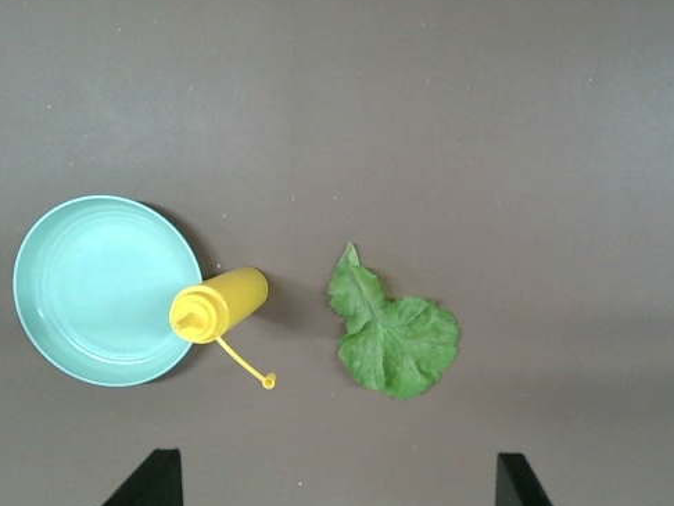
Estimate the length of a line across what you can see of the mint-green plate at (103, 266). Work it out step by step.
True size ≈ 19.6 cm
Edge pixels: (89, 381), (120, 198)
Apparent size = √((120 - 89)² + (381 - 198)²) = 186 px
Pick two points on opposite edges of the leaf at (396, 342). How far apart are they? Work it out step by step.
True size ≈ 14.1 cm
Edge pixels: (330, 296), (441, 373)
Apparent size = √((441 - 330)² + (373 - 296)²) = 135 px
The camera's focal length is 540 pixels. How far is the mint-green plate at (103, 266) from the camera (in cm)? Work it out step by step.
Depth = focal length · true size / apparent size = 540 · 19.6 / 186 = 56.9 cm
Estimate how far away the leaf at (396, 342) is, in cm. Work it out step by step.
Depth = focal length · true size / apparent size = 540 · 14.1 / 135 = 56.4 cm
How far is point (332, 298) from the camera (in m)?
0.561
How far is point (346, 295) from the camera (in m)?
0.553
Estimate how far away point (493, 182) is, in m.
0.540
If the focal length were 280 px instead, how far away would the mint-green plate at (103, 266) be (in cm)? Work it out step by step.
Depth = focal length · true size / apparent size = 280 · 19.6 / 186 = 29.5 cm
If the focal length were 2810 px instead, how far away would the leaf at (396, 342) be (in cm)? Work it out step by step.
Depth = focal length · true size / apparent size = 2810 · 14.1 / 135 = 293.5 cm
